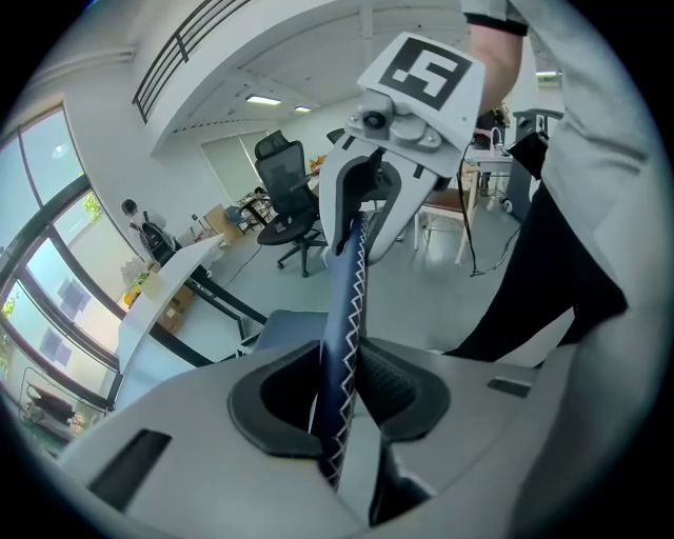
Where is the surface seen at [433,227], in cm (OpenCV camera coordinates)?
(95.0, -37.0, 137.3)

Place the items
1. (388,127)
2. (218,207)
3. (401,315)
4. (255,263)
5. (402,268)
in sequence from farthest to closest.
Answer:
(218,207) → (255,263) → (402,268) → (401,315) → (388,127)

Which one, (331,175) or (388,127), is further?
(331,175)

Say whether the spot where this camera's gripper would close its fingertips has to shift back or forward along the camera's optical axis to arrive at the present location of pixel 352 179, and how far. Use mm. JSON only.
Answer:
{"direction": "forward", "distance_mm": 34}

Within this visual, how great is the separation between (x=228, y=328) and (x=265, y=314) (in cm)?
43.7

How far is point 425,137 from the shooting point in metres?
0.094

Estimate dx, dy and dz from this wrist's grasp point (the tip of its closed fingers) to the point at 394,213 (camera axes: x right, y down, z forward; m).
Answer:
(0.040, -0.096, 0.010)

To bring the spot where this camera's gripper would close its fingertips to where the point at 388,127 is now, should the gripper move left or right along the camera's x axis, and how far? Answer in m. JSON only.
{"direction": "right", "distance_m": 0.034}

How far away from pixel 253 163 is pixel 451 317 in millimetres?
6164

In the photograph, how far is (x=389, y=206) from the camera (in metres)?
0.122

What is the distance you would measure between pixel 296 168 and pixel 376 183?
1.363 meters

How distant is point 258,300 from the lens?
1.425 metres

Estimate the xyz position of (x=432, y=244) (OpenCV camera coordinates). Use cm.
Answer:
(83.1, -18.2, 123.0)

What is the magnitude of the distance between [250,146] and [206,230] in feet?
11.608

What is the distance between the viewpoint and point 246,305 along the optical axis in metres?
0.926

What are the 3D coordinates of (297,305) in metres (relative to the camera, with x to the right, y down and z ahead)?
(-0.306, 0.324, 1.240)

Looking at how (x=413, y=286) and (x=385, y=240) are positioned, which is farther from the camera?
(x=413, y=286)

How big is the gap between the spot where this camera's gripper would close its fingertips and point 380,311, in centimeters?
95.2

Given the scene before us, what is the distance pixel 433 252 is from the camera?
117.1 cm

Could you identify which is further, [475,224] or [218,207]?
[218,207]

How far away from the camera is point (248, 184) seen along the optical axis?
13.778ft

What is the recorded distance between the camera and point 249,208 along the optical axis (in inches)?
50.23

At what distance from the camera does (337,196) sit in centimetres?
13.6

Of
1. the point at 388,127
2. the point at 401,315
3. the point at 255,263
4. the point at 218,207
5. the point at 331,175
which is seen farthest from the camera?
the point at 218,207

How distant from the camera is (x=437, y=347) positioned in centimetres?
70.9

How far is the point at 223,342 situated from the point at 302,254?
109.4 centimetres

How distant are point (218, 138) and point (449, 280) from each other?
5.622 metres
